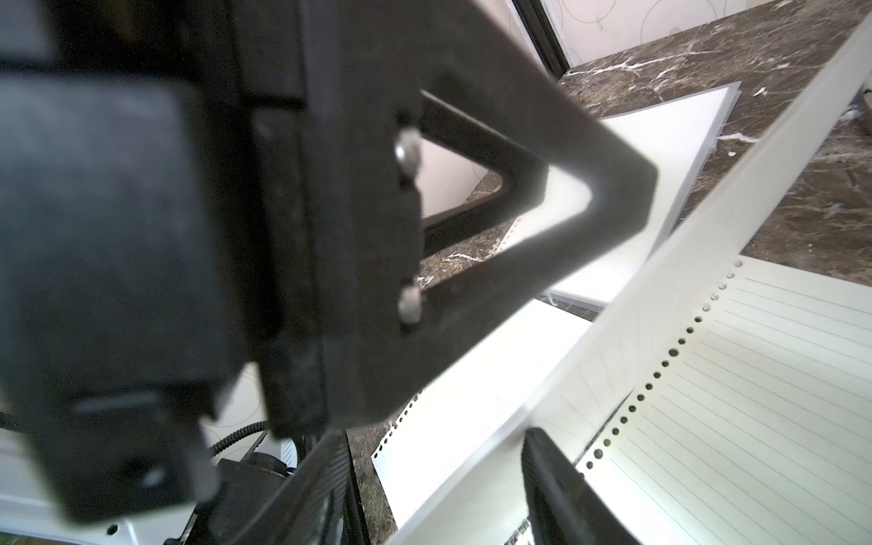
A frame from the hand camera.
Do I correct left or right to get aligned with the small notebook @ <731, 455>? -> For the small notebook @ <731, 455>, it's right.
How far away along the pointing direction is the small notebook @ <731, 455> from the gripper fingertips? -> 2.0 in in the pointing direction.
In this wrist-cam shot, should you move up or down to point straight at the small notebook @ <731, 455>? -> Shift down.
